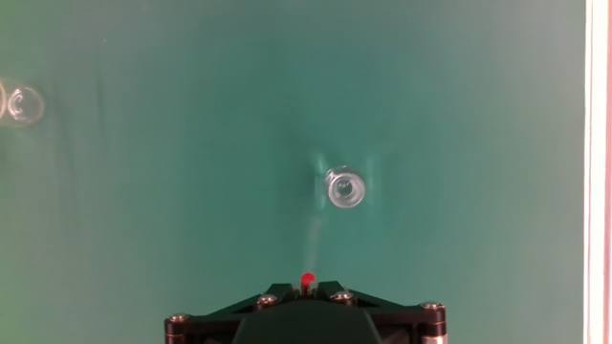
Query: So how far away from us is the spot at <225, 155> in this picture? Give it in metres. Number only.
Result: 0.522
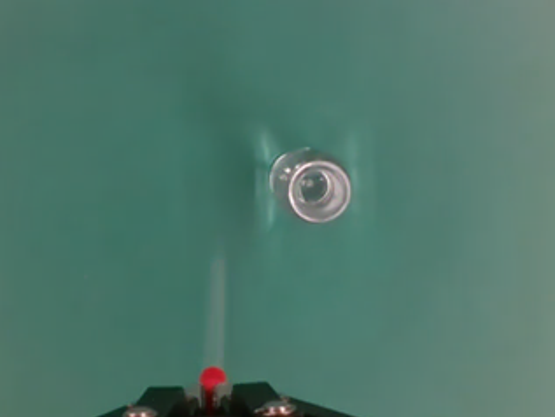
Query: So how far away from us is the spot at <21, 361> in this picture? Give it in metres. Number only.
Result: 0.537
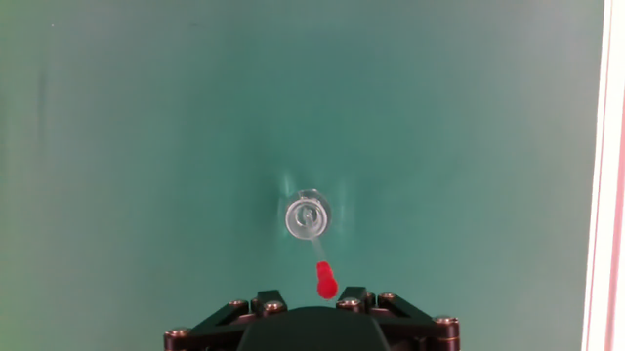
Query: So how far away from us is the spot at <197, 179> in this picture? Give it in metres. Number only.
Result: 0.464
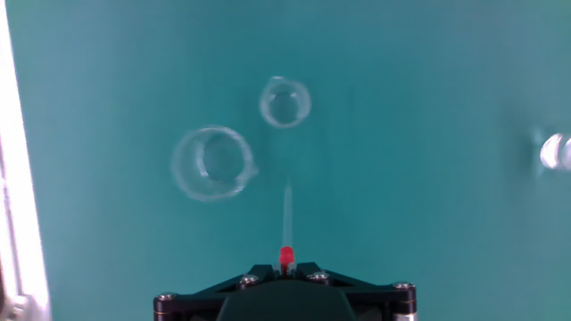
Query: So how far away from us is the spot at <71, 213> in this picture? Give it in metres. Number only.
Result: 0.568
